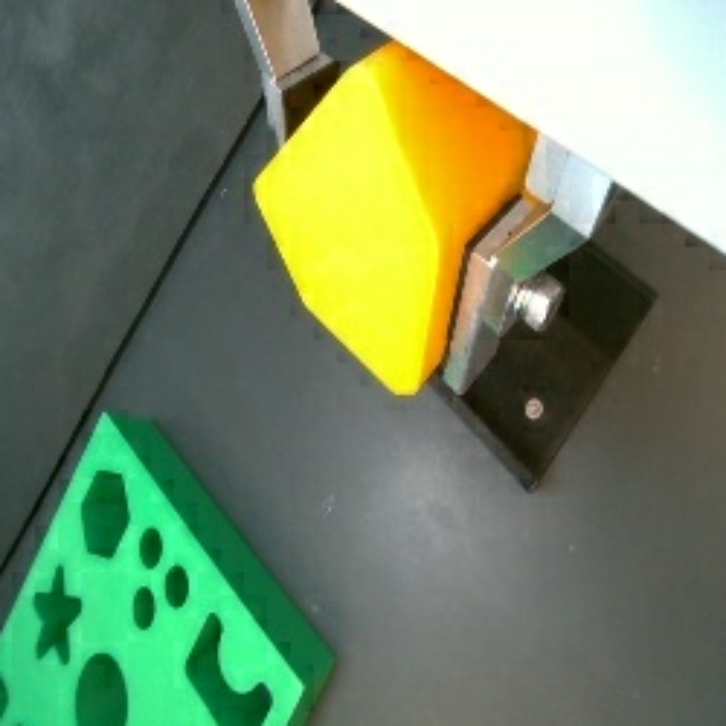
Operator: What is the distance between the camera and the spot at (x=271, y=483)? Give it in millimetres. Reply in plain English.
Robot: The depth is 354 millimeters.
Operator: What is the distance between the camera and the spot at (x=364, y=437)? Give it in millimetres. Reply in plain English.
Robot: The depth is 333 millimeters.
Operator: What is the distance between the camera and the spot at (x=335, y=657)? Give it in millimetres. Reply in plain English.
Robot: The depth is 318 millimeters.
